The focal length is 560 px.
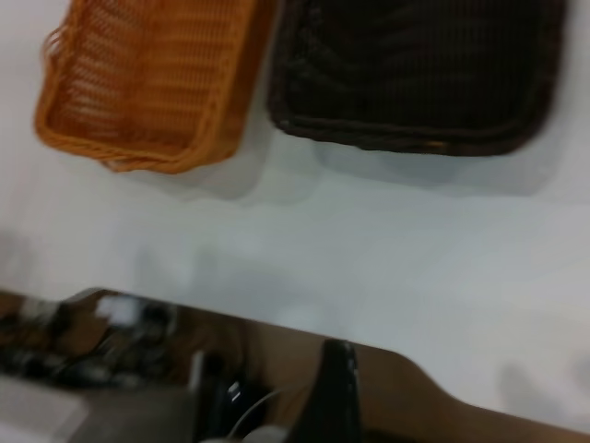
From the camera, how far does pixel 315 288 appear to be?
47.9cm

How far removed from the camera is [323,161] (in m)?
0.50

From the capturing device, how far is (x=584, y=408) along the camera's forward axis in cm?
38.2

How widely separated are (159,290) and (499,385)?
314mm

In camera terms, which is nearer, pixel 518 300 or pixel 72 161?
pixel 518 300

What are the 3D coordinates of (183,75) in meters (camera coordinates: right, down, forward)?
(-0.107, -0.153, 0.570)

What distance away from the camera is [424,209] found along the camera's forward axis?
0.45m

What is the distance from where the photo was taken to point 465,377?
41.7 centimetres

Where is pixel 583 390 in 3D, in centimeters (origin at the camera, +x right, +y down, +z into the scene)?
(19.9, 11.2, 38.4)

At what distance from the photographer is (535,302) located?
1.338ft

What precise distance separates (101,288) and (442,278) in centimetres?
33.8

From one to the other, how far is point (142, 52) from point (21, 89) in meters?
0.18

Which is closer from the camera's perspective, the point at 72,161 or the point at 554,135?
the point at 554,135

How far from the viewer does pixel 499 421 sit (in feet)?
1.32

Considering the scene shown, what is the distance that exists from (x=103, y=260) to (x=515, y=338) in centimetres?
39.5

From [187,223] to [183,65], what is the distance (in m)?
0.16

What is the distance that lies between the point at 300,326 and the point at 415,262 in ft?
0.37

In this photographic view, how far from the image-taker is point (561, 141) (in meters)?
0.42

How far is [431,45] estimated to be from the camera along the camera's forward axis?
1.526 feet

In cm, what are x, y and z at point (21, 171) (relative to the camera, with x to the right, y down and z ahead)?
(-30.8, -6.3, 65.1)

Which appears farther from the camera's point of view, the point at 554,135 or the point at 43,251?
the point at 43,251
